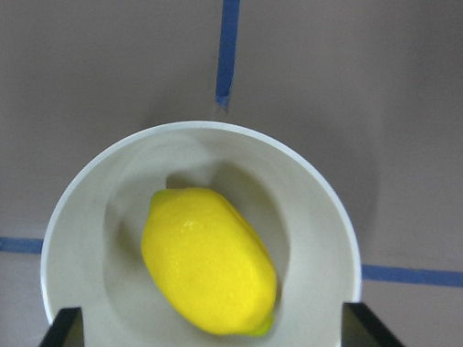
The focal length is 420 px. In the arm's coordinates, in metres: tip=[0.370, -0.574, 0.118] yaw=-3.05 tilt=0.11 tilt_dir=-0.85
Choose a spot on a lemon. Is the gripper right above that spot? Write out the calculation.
Lemon: at (208, 260)
Spot straight below the gripper: (209, 274)
Offset right in the image ≈ 0.000 m
Offset up in the image ≈ 0.007 m
Image right, in the arm's axes = (cos(yaw), sin(yaw)) = (cos(-3.05), sin(-3.05)) = (-0.996, -0.091)
Image up, in the arm's axes = (-sin(yaw), cos(yaw)) = (0.091, -0.996)
Move = offset right × image right + offset up × image up = 0.000 × (-0.996, -0.091) + 0.007 × (0.091, -0.996) = (0.001, -0.007) m
Target = tip + move = (0.370, -0.574) + (0.001, -0.007) = (0.371, -0.581) m
Length of the move = √(0.001² + (-0.007)²) = 0.007 m
Lined up (within 0.02 m)? 0.007 < 0.02, so yes
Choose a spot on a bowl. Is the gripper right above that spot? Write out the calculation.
Bowl: at (199, 130)
Spot straight below the gripper: (209, 274)
Offset right in the image ≈ -0.003 m
Offset up in the image ≈ 0.071 m
Image right, in the arm's axes = (cos(yaw), sin(yaw)) = (cos(-3.05), sin(-3.05)) = (-0.996, -0.091)
Image up, in the arm's axes = (-sin(yaw), cos(yaw)) = (0.091, -0.996)
Move = offset right × image right + offset up × image up = -0.003 × (-0.996, -0.091) + 0.071 × (0.091, -0.996) = (0.009, -0.070) m
Target = tip + move = (0.370, -0.574) + (0.009, -0.070) = (0.379, -0.644) m
Length of the move = √(0.009² + (-0.070)²) = 0.071 m
Lined up (within 0.02 m)? 0.071 ≥ 0.02, so no
